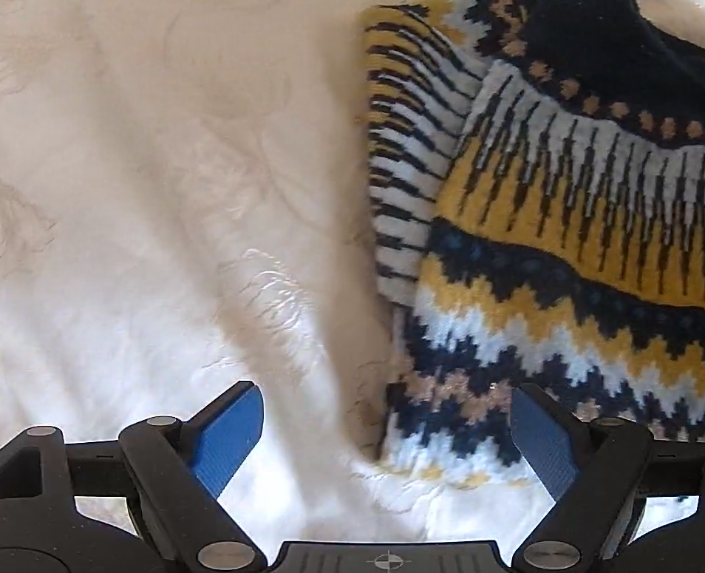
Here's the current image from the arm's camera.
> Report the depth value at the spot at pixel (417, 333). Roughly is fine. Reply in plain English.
The estimated depth of the spot at pixel (417, 333) from the camera is 20 cm.
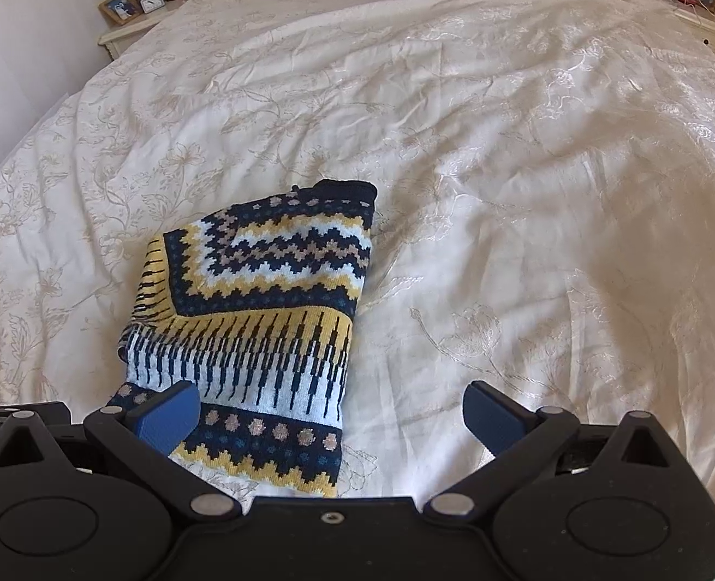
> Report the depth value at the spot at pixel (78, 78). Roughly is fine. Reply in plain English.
The estimated depth of the spot at pixel (78, 78) from the camera is 140 cm.
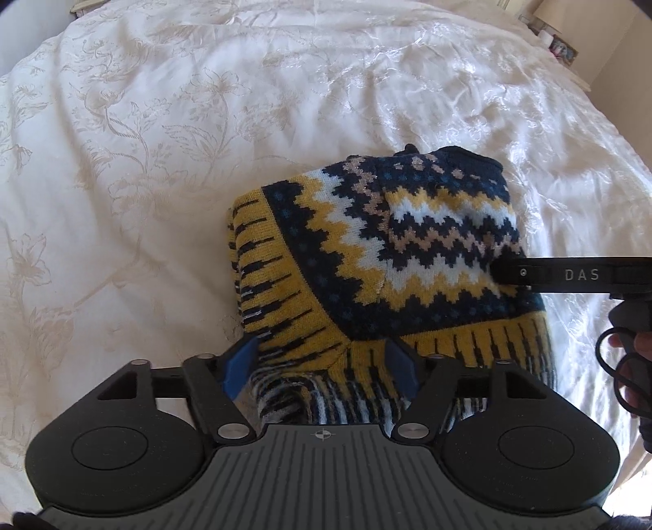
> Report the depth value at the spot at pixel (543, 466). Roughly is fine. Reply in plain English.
The estimated depth of the spot at pixel (543, 466) from the camera is 4 cm.
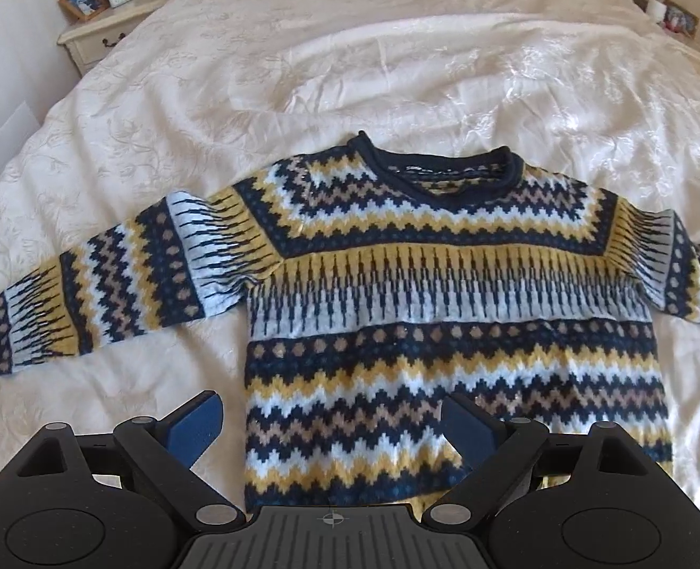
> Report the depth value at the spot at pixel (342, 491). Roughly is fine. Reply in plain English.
The estimated depth of the spot at pixel (342, 491) from the camera is 26 cm.
